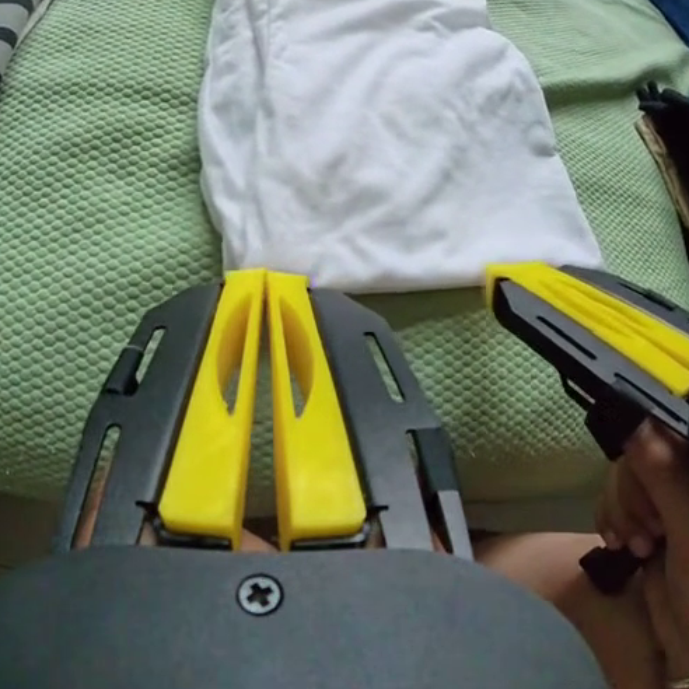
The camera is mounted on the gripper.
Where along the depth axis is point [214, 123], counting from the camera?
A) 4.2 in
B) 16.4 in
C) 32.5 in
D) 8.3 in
D
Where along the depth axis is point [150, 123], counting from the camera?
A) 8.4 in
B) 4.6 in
A
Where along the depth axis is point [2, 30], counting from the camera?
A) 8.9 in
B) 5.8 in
B
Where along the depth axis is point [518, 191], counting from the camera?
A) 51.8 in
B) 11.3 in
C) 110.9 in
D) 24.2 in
B
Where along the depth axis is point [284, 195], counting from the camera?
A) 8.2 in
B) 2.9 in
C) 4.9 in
A
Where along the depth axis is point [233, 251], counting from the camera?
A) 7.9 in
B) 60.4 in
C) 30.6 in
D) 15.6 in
A
